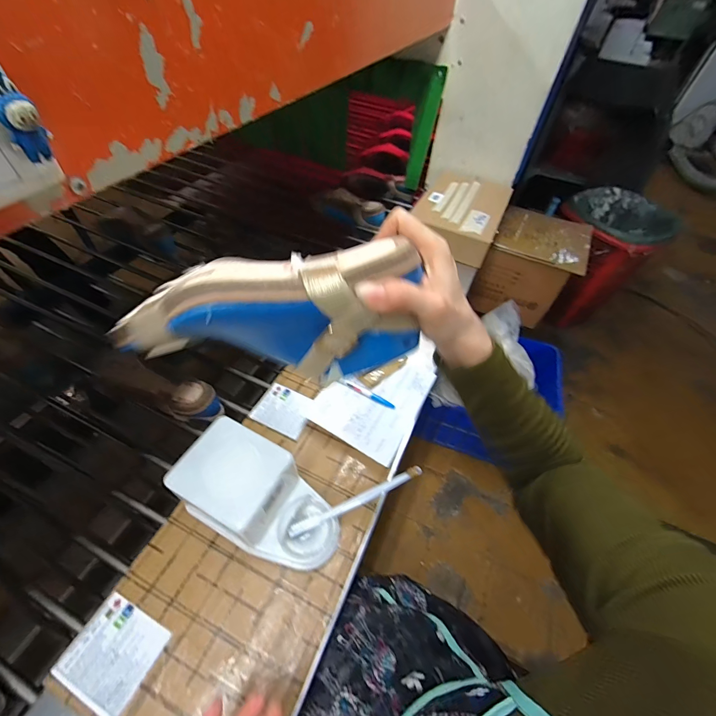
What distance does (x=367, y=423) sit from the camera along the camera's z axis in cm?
52.7

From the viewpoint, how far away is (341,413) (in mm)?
524

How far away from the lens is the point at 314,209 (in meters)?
1.034

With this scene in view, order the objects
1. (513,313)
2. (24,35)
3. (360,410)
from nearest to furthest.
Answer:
1. (24,35)
2. (360,410)
3. (513,313)

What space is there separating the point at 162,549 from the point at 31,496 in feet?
2.458

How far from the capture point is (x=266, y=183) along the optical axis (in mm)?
1319

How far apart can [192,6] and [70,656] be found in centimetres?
59.6

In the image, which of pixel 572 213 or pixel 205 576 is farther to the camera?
pixel 572 213

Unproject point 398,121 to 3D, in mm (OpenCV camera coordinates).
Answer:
(183, -1076, 1552)

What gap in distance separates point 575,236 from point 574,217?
20.72 inches

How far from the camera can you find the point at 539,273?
3.661ft

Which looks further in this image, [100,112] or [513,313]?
[513,313]

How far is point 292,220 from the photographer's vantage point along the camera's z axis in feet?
3.431

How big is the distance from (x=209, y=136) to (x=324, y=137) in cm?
97.1

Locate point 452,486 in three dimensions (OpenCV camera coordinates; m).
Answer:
(0.358, 0.484, 1.287)

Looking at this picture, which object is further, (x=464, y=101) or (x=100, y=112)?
(x=464, y=101)

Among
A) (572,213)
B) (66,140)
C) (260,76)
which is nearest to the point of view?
(66,140)

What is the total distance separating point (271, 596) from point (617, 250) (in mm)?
1816

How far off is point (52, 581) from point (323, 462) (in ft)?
2.715

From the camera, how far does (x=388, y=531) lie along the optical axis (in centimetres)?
116.2

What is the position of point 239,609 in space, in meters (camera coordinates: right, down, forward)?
(-0.134, 0.283, 0.384)

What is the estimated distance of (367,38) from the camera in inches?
20.10

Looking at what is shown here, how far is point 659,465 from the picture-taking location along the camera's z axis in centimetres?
167.6
